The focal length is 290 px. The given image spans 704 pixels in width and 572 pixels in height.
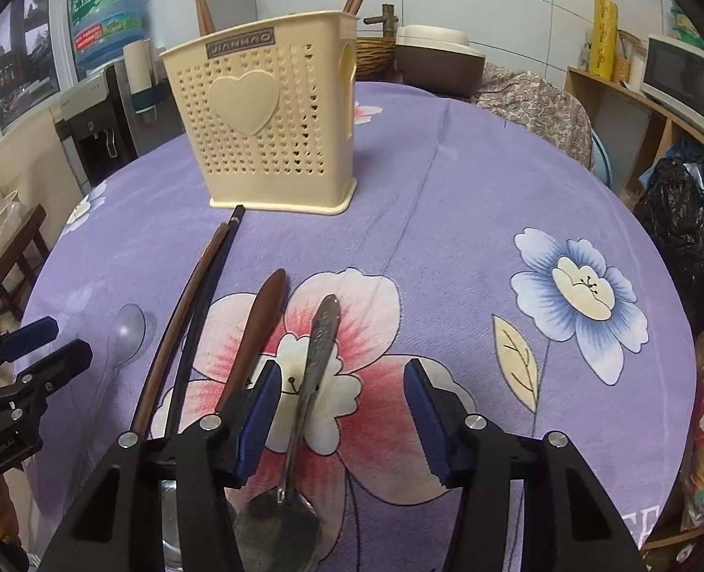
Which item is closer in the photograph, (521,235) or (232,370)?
(232,370)

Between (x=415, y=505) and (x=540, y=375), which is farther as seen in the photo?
(x=540, y=375)

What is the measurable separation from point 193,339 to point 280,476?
93mm

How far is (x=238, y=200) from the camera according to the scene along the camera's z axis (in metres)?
0.238

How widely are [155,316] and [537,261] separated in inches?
10.91

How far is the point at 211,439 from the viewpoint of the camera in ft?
0.215

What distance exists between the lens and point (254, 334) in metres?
0.147

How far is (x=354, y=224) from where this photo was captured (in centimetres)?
22.0

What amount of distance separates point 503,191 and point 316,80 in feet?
0.680

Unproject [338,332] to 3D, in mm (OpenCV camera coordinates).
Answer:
(-7, 25, 158)

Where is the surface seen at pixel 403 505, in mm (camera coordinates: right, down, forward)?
(23, 93, 98)

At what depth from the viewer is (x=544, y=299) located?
0.169 m

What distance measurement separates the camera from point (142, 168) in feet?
1.102

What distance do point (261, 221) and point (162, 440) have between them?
0.625 ft

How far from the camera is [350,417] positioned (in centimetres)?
12.7

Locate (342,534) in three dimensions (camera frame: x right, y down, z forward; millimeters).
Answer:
(-3, 103, 90)

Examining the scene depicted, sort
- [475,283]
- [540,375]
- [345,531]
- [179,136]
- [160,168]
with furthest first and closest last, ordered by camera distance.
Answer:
[179,136]
[160,168]
[475,283]
[540,375]
[345,531]

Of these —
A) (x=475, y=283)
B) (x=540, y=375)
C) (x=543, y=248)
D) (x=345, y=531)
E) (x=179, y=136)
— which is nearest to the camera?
(x=345, y=531)

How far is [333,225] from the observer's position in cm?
22.0

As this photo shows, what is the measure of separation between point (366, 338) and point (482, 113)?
0.503 m

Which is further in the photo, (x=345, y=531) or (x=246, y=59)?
(x=246, y=59)

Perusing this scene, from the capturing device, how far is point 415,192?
250mm

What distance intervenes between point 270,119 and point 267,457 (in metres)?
0.203
